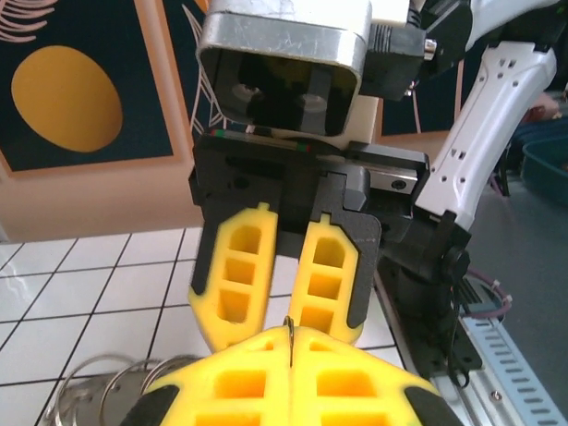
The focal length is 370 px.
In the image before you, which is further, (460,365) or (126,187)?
(126,187)

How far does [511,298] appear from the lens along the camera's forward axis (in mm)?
455

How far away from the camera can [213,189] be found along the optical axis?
15.8cm

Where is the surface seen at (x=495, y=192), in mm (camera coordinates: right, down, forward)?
(406, -39, 693)

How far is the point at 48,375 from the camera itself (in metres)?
0.431

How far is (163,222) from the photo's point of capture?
750 millimetres

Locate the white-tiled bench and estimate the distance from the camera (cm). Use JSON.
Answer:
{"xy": [75, 294], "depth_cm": 54.7}

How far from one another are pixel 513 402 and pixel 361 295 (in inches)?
13.94

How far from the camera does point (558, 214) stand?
0.619 m

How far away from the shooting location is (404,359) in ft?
1.352

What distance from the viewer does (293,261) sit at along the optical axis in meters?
0.574

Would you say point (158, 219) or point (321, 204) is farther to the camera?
point (158, 219)

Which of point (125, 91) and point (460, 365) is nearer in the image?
point (460, 365)

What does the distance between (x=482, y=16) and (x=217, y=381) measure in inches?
12.40

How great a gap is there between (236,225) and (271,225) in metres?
0.013

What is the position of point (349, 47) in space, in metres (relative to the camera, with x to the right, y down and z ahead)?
(0.015, -0.039, 0.086)

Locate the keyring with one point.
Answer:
(291, 327)

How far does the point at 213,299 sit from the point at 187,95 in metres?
0.576

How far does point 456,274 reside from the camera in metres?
0.381
